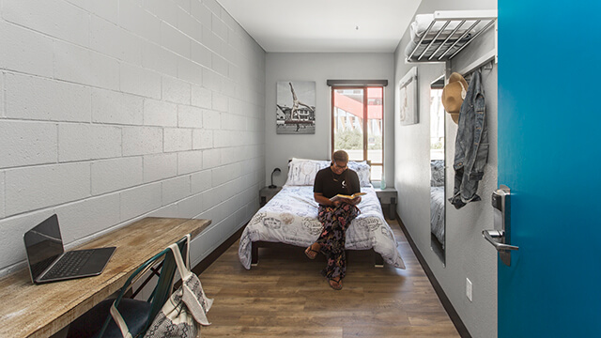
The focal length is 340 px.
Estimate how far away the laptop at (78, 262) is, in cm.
131.0
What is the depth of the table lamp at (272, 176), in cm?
530.1
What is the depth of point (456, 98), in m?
1.92
